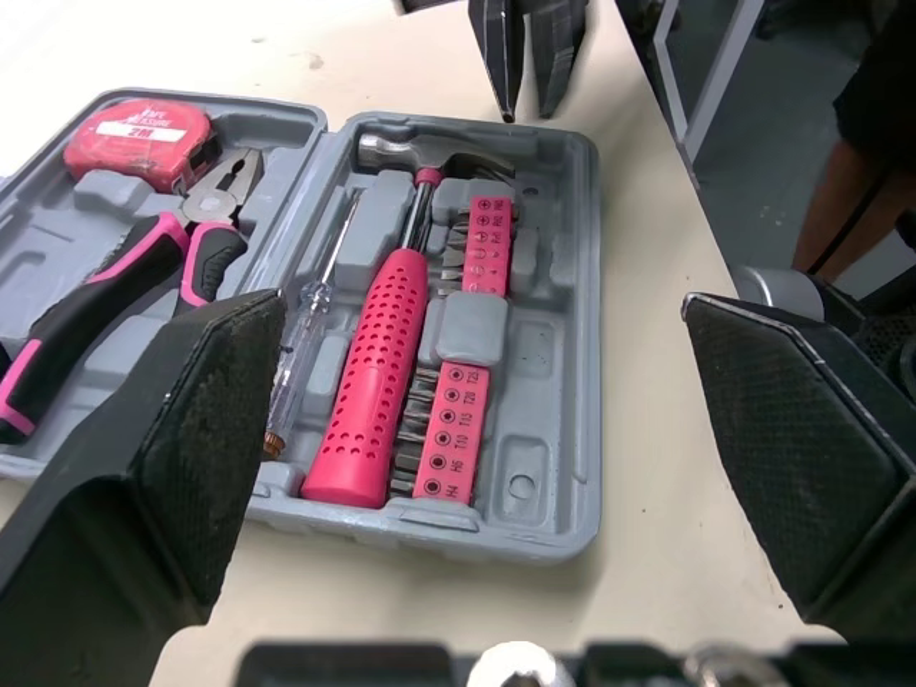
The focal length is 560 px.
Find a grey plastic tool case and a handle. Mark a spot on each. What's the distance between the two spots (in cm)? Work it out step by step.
Grey plastic tool case: pixel (536, 514), depth ~ 15.6 cm
Handle: pixel (348, 475), depth ~ 15.0 cm
Offset in the image plane ~ 5.2 cm
Depth offset = 15.6 - 15.0 = 0.6 cm
Total distance = sqrt(offset in the image plane**2 + depth offset**2) = sqrt(5.2**2 + 0.6**2) = 5.2 cm
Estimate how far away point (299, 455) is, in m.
0.17
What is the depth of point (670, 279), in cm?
22.2
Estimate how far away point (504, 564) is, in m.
0.15
